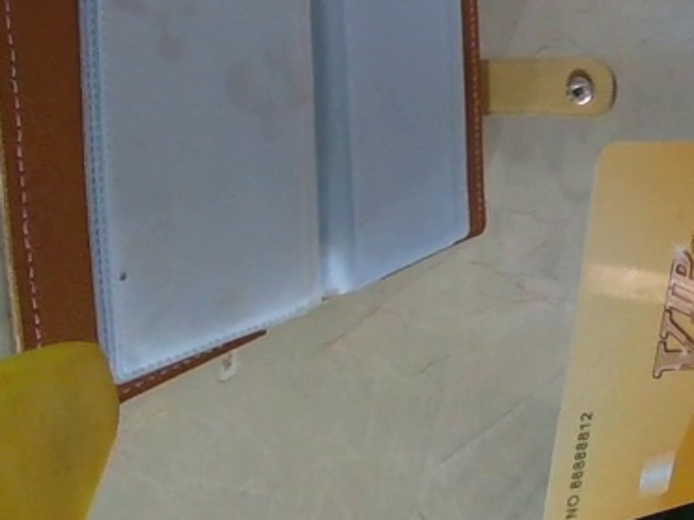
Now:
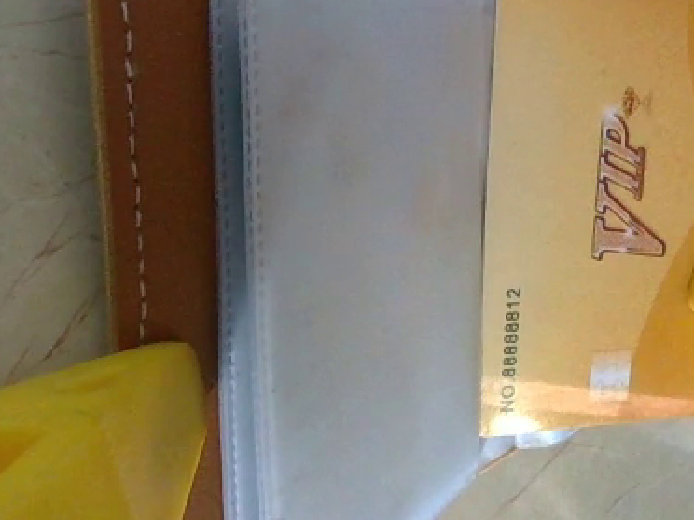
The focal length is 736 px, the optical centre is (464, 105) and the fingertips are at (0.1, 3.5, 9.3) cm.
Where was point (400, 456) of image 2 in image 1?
[224, 264]
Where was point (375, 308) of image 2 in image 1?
[199, 153]
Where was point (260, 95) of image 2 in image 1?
out of view
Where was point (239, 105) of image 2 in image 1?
out of view
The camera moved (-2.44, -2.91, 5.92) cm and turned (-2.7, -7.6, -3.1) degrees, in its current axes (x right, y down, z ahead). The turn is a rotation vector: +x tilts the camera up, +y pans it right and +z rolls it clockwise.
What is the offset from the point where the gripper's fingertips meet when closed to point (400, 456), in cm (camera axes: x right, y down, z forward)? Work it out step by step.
Same point in image 1: (224, 264)
Lens distortion: small
Corrected for the turn = (224, 264) rotated by (2.7, 7.6, 3.1) degrees = (323, 213)
Shift in y = 213 − 456 = -243 px
Pixels from centre = 213 − 105 = 108 px
Depth = (focal length × move down − pixels from centre × move ahead) ÷ shift = (736 × (-2.91) − 108 × 5.92) ÷ (-243) = (-2141.76 − 639.36) ÷ (-243) = -2781.12 ÷ (-243) = 11.4 cm
Right of the camera = (x − centre x) × depth ÷ focal length = (400 − 464) × 11.4 ÷ 736 = -1.0 cm
Down from the camera = (y − centre y) × depth ÷ focal length = (456 − 105) × 11.4 ÷ 736 = 5.4 cm
From the fingertips = (right, down, depth) − fingertips = (-1.0, 5.4, 11.4) − (0.1, 3.5, 9.3) = (-1.1, 1.9, 2.1) cm
Would the fingertips close on that exact spot? no
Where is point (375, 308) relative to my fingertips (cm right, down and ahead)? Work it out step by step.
Same point in image 1: (199, 153)
Lens distortion: small
Corrected for the turn = (199, 153) rotated by (2.7, 7.6, 3.1) degrees = (304, 106)
Shift in y = 106 − 308 = -202 px
Pixels from centre = 106 − 105 = 1 px
Depth = (focal length × move down − pixels from centre × move ahead) ÷ shift = (736 × (-2.91) − 1 × 5.92) ÷ (-202) = (-2141.76 − 5.92) ÷ (-202) = -2147.68 ÷ (-202) = 10.6 cm
Right of the camera = (x − centre x) × depth ÷ focal length = (375 − 464) × 10.6 ÷ 736 = -1.3 cm
Down from the camera = (y − centre y) × depth ÷ focal length = (308 − 105) × 10.6 ÷ 736 = 2.9 cm
From the fingertips = (right, down, depth) − fingertips = (-1.3, 2.9, 10.6) − (0.1, 3.5, 9.3) = (-1.4, -0.6, 1.3) cm
Would the fingertips close on that exact spot? maybe
